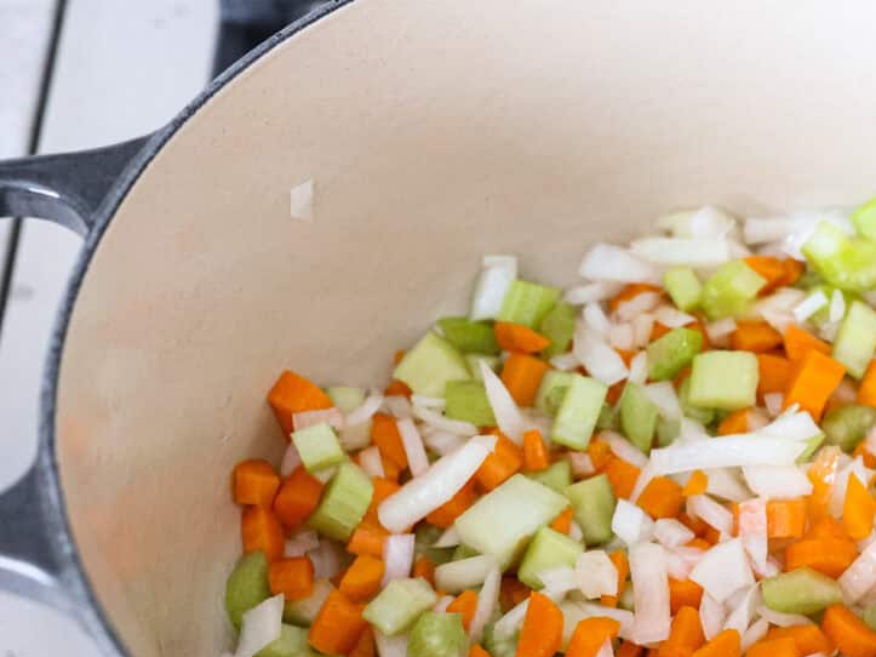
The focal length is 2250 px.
Q1. Edge to edge, how wide is the diced celery @ (509, 516)?
A1. The diced celery @ (509, 516) measures 12mm across.

Q2. The diced celery @ (509, 516) is how far from the camera?
A2. In this image, the depth of the diced celery @ (509, 516) is roughly 414mm.

